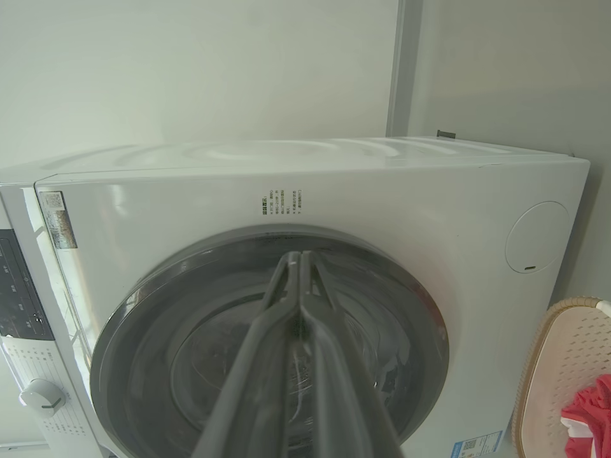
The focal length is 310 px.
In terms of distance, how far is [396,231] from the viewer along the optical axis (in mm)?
404

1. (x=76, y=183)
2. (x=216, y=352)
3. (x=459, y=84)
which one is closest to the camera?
(x=76, y=183)

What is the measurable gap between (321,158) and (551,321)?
0.353 m

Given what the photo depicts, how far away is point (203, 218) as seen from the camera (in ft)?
1.218

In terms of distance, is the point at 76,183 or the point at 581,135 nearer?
the point at 76,183

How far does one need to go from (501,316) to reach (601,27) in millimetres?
433

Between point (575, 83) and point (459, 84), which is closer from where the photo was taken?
point (575, 83)

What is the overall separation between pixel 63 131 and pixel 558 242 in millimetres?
1138

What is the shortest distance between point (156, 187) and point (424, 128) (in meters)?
0.846

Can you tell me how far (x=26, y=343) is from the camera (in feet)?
1.373

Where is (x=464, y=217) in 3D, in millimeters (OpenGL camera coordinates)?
(211, 15, -415)

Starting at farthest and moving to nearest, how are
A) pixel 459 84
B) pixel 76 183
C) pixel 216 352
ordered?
pixel 459 84, pixel 216 352, pixel 76 183

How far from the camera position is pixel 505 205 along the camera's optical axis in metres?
0.418

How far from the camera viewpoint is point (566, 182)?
0.422m

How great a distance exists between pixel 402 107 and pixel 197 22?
60.1 centimetres

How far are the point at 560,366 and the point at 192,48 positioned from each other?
1.007 metres

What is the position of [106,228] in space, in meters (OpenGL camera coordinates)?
(-0.225, 0.001, -0.362)

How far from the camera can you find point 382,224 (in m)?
0.398

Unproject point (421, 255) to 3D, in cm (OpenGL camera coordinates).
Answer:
(15.6, -3.6, -42.1)

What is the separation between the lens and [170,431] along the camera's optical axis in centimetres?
44.6

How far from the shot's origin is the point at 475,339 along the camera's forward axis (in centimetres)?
48.6

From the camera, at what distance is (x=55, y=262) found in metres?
0.372

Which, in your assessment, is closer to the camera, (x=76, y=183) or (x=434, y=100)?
(x=76, y=183)
